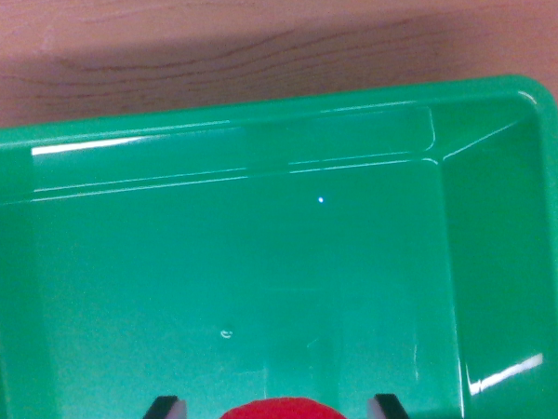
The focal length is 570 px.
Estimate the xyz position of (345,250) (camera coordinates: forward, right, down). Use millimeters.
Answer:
(297, 35, 22)

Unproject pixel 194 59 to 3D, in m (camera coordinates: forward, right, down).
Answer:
(0.300, -0.044, -0.079)

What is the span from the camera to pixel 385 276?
29.7 centimetres

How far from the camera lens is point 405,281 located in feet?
0.976

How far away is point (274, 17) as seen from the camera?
299 mm

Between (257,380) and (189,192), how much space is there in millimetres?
105

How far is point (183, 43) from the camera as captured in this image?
299 mm

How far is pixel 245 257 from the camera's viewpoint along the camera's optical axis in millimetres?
297

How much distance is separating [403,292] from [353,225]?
4.4 centimetres

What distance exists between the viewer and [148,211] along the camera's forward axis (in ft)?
0.974

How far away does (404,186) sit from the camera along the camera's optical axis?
0.969 ft

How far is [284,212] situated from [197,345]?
8.4cm

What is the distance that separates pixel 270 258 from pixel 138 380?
9.5 cm

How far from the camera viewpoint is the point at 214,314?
0.299m
